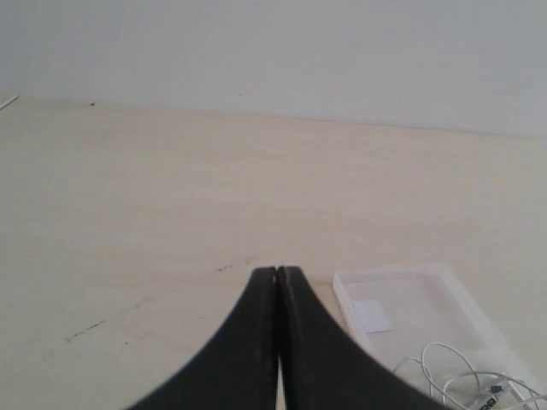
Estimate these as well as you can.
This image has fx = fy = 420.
Operator: depth check: the point at (x=265, y=163) vs the point at (x=405, y=68), which is farther
Robot: the point at (x=405, y=68)
Operator: Does the gap between the lens and the point at (x=469, y=202) exceed 40 inches?
Robot: no
Operator: From the camera's point of view, how much farther is the point at (x=411, y=165) than the point at (x=214, y=389)? Round it. Spell it out.
Robot: twenty-one inches
Operator: How far is the point at (x=52, y=70) from where the picture was taken? Round it. Spell it out.
Robot: twenty-six inches
Operator: What's the camera's distance to the point at (x=314, y=251)? Round it. Spell it out.
Robot: sixteen inches
